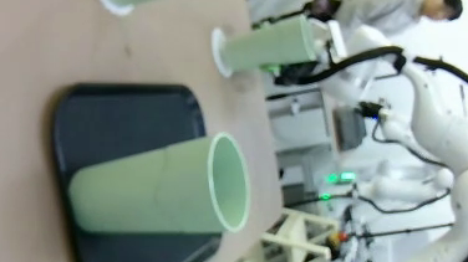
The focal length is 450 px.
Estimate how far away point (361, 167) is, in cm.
279.1
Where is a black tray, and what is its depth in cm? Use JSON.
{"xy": [103, 123], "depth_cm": 50.3}
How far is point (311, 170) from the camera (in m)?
2.604
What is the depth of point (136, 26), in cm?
59.5
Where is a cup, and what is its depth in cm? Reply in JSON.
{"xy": [181, 188], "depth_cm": 36.7}
